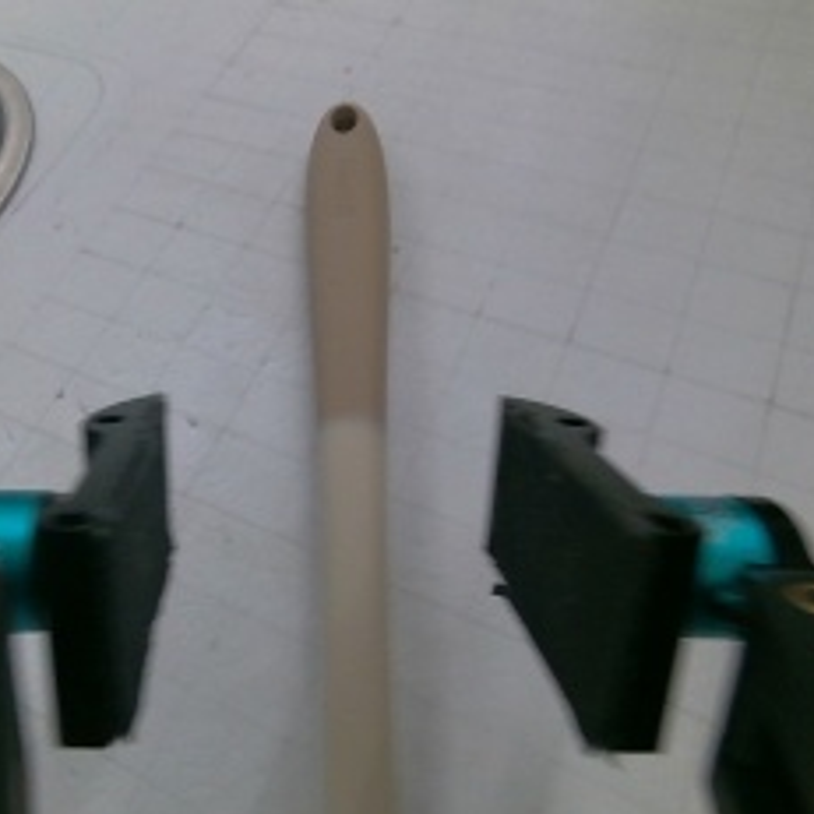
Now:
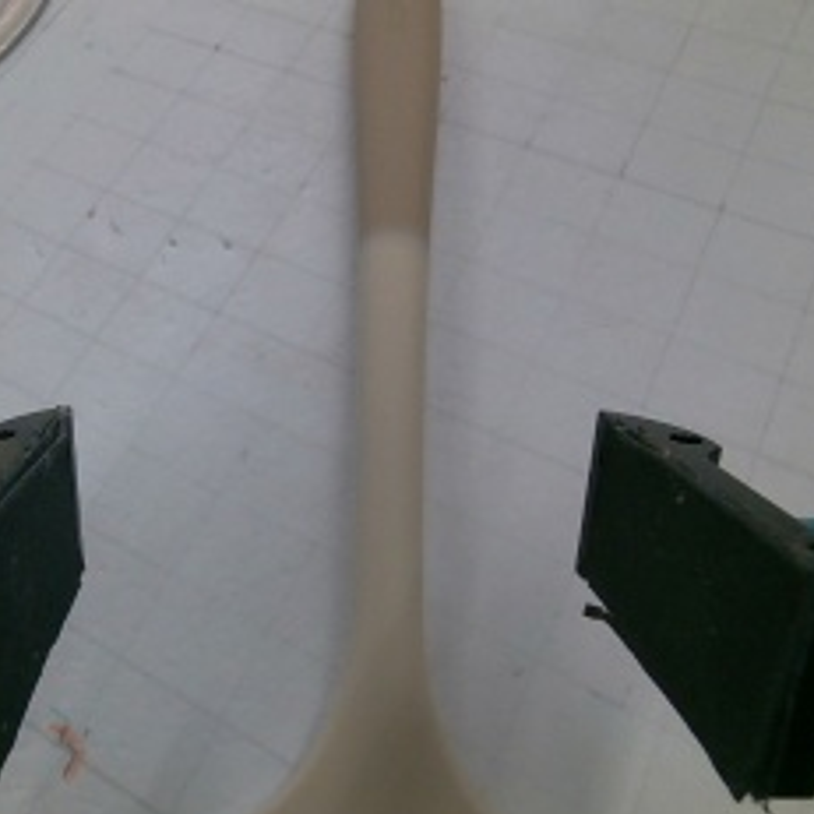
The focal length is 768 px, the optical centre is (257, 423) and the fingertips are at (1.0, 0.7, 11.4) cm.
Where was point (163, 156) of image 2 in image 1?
[130, 335]
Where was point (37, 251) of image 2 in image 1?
[7, 436]
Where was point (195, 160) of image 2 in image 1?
[160, 338]
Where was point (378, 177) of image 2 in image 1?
[335, 352]
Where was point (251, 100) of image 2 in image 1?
[213, 276]
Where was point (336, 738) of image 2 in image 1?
out of view
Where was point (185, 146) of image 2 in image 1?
[150, 324]
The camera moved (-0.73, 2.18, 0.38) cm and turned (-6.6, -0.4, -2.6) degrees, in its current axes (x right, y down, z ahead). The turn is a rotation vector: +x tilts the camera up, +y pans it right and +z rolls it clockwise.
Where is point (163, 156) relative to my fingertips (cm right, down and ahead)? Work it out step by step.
Same point in image 1: (130, 335)
Lens distortion: small
With the camera's turn undone = (130, 335) rotated by (6.6, 0.4, 2.6) degrees = (139, 238)
Shift in y = 238 − 156 = 82 px
Pixels from centre = 238 − 423 = -185 px
Depth = (focal length × move down − pixels from centre × move ahead) ÷ shift = (768 × 2.18 − (-185) × 0.38) ÷ 82 = (1674.24 − (-70.3)) ÷ 82 = 1744.54 ÷ 82 = 21.3 cm
Right of the camera = (x − centre x) × depth ÷ focal length = (163 − 257) × 21.3 ÷ 768 = -2.6 cm
Down from the camera = (y − centre y) × depth ÷ focal length = (156 − 423) × 21.3 ÷ 768 = -7.4 cm
From the fingertips = (right, down, depth) − fingertips = (-2.6, -7.4, 21.3) − (1.0, 0.7, 11.4) = (-3.6, -8.1, 9.9) cm
Between the fingers? no
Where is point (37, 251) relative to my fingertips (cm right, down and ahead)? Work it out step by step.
Same point in image 1: (7, 436)
Lens distortion: small
With the camera's turn undone = (7, 436) rotated by (6.6, 0.4, 2.6) degrees = (13, 336)
Shift in y = 336 − 251 = 85 px
Pixels from centre = 336 − 423 = -87 px
Depth = (focal length × move down − pixels from centre × move ahead) ÷ shift = (768 × 2.18 − (-87) × 0.38) ÷ 85 = (1674.24 − (-33.06)) ÷ 85 = 1707.3 ÷ 85 = 20.1 cm
Right of the camera = (x − centre x) × depth ÷ focal length = (37 − 257) × 20.1 ÷ 768 = -5.8 cm
Down from the camera = (y − centre y) × depth ÷ focal length = (251 − 423) × 20.1 ÷ 768 = -4.5 cm
From the fingertips = (right, down, depth) − fingertips = (-5.8, -4.5, 20.1) − (1.0, 0.7, 11.4) = (-6.8, -5.2, 8.7) cm
Between the fingers? no
